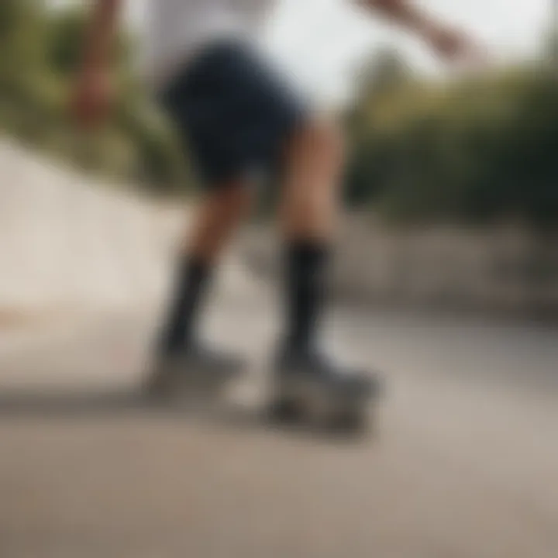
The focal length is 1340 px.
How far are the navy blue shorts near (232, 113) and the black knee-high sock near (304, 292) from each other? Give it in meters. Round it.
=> 0.38 m
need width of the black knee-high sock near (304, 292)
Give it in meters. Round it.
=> 0.07 m
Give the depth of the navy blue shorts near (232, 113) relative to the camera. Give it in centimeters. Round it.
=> 261 cm
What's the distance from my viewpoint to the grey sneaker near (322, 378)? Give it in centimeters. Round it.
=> 262 cm
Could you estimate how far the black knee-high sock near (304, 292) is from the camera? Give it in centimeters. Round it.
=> 261 cm
